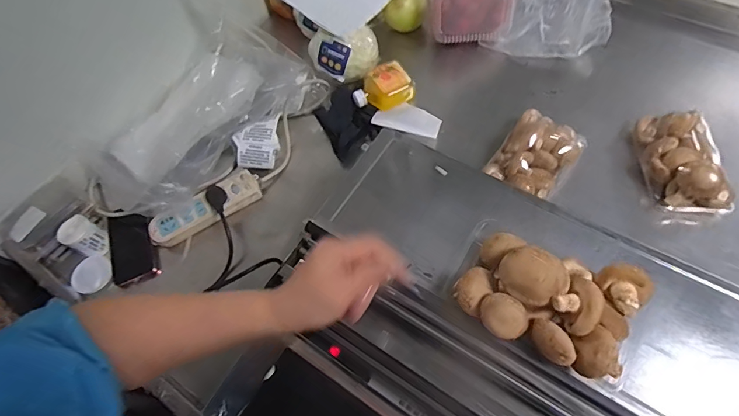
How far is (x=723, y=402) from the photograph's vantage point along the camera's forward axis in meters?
0.380

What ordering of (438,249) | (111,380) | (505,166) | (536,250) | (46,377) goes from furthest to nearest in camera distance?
(505,166)
(438,249)
(536,250)
(111,380)
(46,377)

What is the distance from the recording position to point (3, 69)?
62.3 centimetres

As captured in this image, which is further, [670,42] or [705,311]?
[670,42]

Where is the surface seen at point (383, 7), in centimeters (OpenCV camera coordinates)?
(2.8, -39.7, 82.1)

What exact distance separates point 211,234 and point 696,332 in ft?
2.223

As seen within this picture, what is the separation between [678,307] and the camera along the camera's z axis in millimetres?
424

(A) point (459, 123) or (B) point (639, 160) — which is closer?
(B) point (639, 160)

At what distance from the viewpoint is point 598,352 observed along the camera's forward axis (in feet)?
1.195

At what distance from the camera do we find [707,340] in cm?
40.6

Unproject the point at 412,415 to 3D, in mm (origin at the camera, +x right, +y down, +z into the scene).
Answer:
(47, 225, 449)

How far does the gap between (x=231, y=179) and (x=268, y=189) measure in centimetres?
6.9

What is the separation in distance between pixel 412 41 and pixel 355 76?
22.1 cm

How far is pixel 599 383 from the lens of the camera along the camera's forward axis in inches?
15.35

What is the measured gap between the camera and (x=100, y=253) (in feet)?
2.325

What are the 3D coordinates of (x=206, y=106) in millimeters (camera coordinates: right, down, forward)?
(-275, -172, 701)

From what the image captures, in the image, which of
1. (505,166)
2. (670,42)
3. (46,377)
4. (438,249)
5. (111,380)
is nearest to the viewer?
(46,377)

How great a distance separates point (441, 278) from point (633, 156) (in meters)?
0.456

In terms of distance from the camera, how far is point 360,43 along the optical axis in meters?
0.760

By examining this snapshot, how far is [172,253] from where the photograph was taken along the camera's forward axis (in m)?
0.707

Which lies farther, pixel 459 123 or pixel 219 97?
pixel 459 123

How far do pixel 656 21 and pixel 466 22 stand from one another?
14.63 inches

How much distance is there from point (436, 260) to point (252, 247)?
1.246 ft
